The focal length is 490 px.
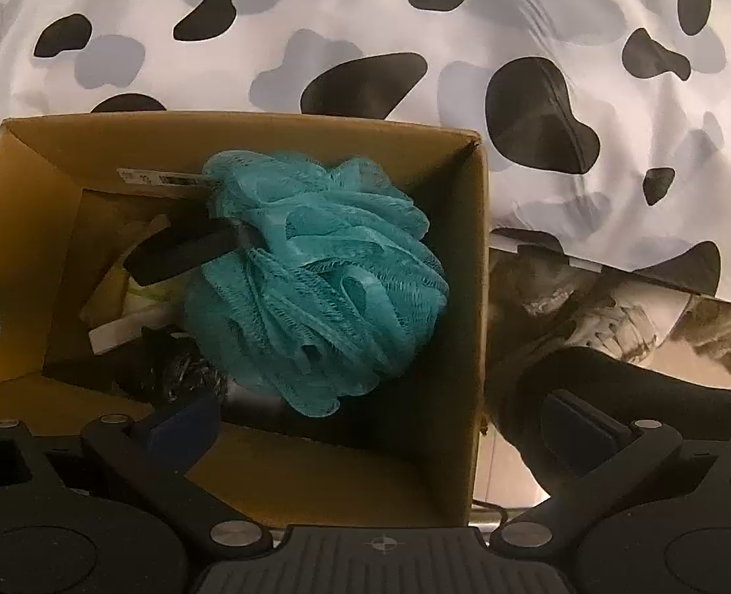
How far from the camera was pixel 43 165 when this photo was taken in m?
0.245

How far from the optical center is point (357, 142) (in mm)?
206

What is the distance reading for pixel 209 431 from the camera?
11.9cm

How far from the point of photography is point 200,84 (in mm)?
245

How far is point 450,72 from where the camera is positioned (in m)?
0.235

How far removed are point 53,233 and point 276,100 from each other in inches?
6.53

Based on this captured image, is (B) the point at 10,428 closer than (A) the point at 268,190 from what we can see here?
Yes

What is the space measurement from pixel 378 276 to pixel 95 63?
22.2 centimetres

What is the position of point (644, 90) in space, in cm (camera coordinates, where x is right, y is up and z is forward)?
(15.2, 11.1, 22.2)

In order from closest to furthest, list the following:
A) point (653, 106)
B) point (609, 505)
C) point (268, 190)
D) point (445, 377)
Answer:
point (609, 505) → point (268, 190) → point (445, 377) → point (653, 106)

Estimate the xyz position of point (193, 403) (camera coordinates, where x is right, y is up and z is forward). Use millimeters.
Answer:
(-42, -26, 114)

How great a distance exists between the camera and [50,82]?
24.5 centimetres

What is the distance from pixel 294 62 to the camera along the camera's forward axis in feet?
0.784

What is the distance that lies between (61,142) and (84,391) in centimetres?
15.0

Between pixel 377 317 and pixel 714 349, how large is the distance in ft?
1.796

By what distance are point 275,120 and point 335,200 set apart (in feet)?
0.168

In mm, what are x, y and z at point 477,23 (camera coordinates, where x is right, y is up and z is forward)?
(59, 146, 231)

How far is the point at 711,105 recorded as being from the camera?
0.739 ft

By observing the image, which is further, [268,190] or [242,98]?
[242,98]

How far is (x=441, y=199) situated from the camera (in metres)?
0.227

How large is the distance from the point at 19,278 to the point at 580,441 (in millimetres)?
293

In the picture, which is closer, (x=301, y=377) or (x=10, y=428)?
(x=10, y=428)

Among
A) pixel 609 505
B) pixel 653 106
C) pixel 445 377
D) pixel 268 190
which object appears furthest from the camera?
pixel 653 106
